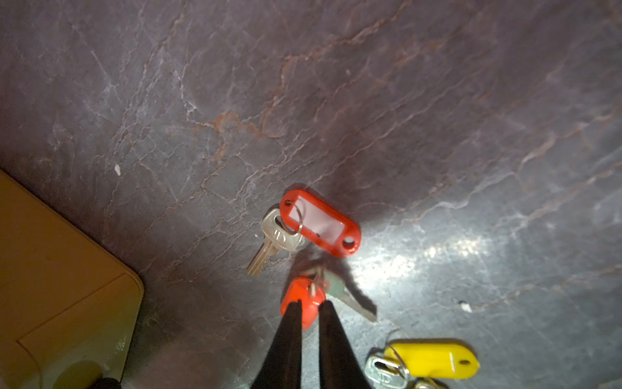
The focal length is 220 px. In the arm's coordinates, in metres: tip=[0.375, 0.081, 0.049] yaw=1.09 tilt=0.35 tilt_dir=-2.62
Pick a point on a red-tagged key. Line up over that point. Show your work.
Red-tagged key: pixel (329, 229)
Where the gripper would land: (326, 265)
Gap right in the image ≈ 0.001 m
Gap up in the image ≈ 0.022 m
Image right, in the arm's axes = (cos(yaw), sin(yaw)) = (cos(1.09), sin(1.09)) = (0.462, 0.887)
Image up, in the arm's axes = (-sin(yaw), cos(yaw)) = (-0.887, 0.462)
Move = gap right · image right + gap up · image up = 0.001 · (0.462, 0.887) + 0.022 · (-0.887, 0.462) = (-0.019, 0.011) m
New position = tip + move = (0.375, 0.081) + (-0.019, 0.011) = (0.356, 0.092) m
Distance to move = √((-0.019)² + 0.011²) = 0.022 m
Lined up to begin with (within 0.02 m)? 0.022 ≥ 0.02, so no
